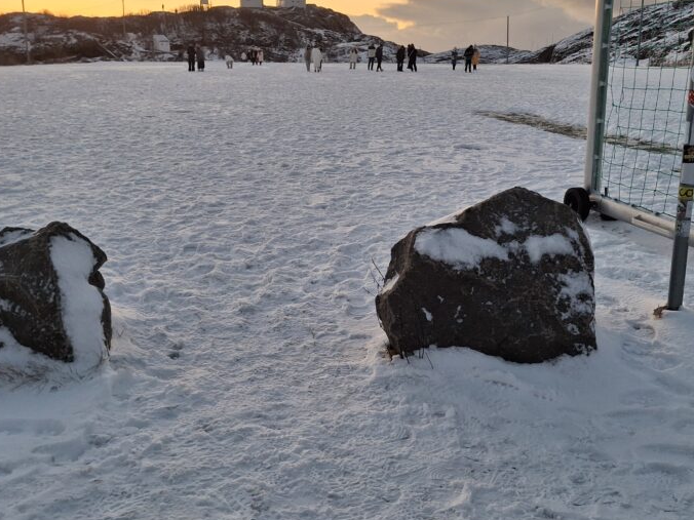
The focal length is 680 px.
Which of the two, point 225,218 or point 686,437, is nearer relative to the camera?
point 686,437

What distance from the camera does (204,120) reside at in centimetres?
1483

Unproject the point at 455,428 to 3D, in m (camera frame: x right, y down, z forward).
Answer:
(0.52, 0.80, 3.23)

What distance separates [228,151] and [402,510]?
8.88m

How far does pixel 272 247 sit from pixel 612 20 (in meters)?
3.85

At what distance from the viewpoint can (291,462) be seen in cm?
302

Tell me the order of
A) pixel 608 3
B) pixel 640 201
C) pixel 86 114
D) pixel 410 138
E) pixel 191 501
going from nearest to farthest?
1. pixel 191 501
2. pixel 608 3
3. pixel 640 201
4. pixel 410 138
5. pixel 86 114

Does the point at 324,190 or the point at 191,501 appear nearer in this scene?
the point at 191,501

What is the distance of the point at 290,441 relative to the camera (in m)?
3.18

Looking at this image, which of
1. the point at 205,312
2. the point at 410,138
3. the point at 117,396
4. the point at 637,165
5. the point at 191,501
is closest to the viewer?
the point at 191,501

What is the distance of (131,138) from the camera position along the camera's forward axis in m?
12.3

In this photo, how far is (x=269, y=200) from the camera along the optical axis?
303 inches

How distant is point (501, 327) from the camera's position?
3675 mm

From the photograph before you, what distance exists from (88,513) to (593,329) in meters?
2.68

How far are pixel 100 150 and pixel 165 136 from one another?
1571 millimetres

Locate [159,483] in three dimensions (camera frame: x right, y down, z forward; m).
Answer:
(-0.77, 0.92, 2.89)

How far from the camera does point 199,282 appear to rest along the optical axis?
523 centimetres

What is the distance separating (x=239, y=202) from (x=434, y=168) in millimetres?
3068

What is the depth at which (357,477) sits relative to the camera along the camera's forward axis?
290cm

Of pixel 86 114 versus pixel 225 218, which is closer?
pixel 225 218

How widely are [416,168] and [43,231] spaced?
6.20 meters

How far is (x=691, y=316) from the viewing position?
13.8 feet

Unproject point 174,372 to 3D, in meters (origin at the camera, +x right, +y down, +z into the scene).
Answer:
(-0.96, 0.63, 3.87)
